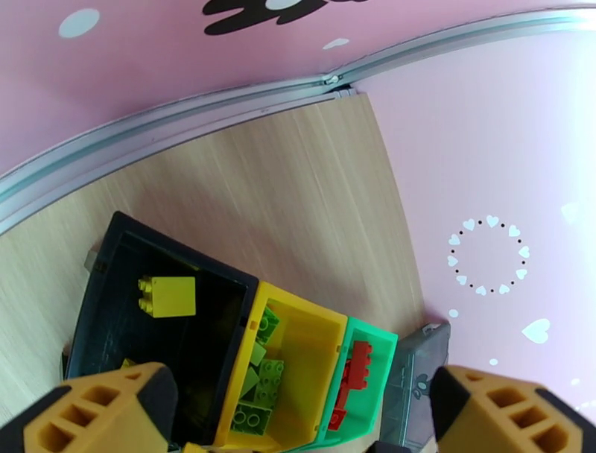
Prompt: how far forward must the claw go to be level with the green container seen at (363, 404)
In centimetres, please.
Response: 15.8 centimetres forward.

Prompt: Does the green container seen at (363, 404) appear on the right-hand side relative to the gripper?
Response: Yes

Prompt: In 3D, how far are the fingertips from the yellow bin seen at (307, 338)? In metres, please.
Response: Around 0.243 metres, I'd say.

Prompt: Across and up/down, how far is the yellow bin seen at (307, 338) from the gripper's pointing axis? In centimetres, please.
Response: In the gripper frame, pointing the fingers straight at the yellow bin seen at (307, 338) calls for a shift of 0.6 centimetres right and 16.6 centimetres down.

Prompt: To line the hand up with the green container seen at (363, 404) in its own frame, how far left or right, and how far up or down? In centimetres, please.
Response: The gripper should go 8.2 centimetres right and 28.6 centimetres down.

